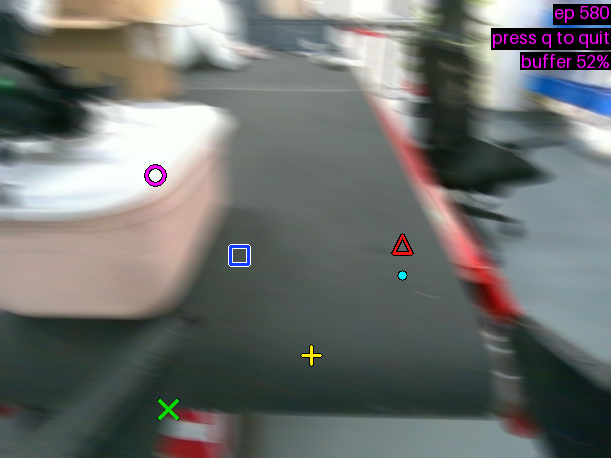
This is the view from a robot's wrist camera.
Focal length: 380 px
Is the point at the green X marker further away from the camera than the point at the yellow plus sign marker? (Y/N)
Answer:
N
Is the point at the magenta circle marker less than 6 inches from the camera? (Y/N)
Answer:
N
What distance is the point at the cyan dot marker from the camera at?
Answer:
Close to 18.7 inches.
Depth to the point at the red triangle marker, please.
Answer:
Around 21.1 inches.
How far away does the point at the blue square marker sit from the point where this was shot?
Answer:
That's 20.0 inches.
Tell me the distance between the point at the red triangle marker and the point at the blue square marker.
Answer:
Just about 8.9 inches.
